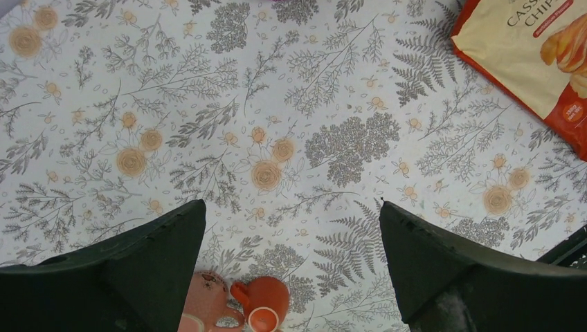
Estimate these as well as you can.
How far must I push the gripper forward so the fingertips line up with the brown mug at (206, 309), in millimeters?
13 millimeters
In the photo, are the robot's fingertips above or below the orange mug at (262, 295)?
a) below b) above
b) above
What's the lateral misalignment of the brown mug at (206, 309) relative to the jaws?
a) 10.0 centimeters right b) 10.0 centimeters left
b) 10.0 centimeters left
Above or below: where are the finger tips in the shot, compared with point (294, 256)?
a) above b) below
a) above
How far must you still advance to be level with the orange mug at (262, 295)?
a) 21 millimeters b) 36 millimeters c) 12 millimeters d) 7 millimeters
b) 36 millimeters
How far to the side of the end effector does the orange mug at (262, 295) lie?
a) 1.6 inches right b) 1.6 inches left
b) 1.6 inches left
